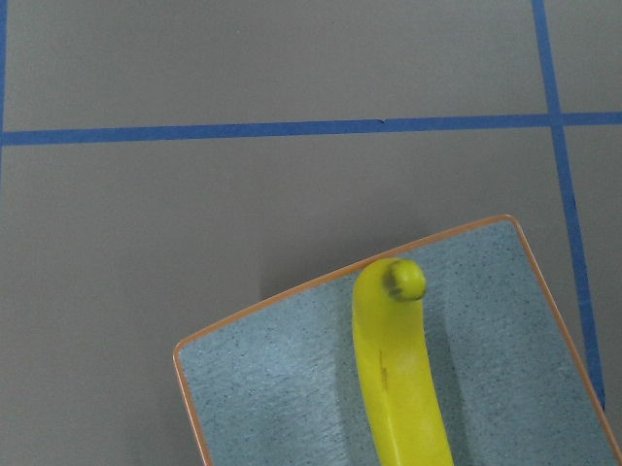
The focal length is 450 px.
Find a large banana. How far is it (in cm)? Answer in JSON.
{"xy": [402, 408], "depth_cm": 22.9}
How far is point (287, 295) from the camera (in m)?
0.249
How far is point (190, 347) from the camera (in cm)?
23.7
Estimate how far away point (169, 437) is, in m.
0.292
